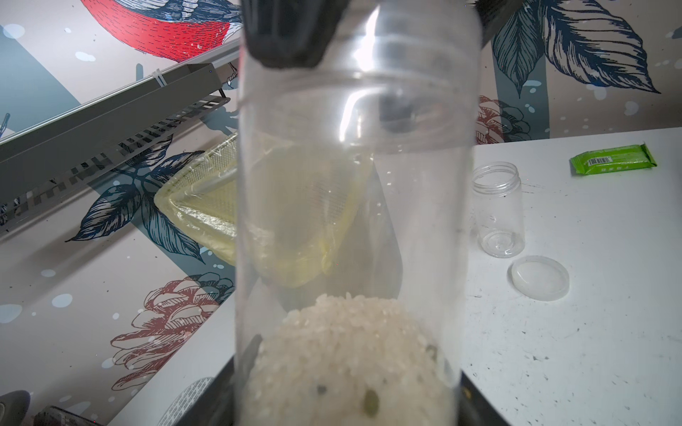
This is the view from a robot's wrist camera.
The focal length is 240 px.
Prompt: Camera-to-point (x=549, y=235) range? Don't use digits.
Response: Thirty-four centimetres.

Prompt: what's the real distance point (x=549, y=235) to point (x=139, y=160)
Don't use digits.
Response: Seventy-three centimetres.

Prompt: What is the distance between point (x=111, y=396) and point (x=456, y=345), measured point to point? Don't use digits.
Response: Sixty-five centimetres.

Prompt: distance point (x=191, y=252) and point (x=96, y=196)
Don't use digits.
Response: Nineteen centimetres.

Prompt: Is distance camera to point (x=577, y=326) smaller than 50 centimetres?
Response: Yep.

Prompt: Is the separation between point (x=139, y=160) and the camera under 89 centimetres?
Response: Yep.

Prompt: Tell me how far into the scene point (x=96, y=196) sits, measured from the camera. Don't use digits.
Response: Forty-five centimetres.

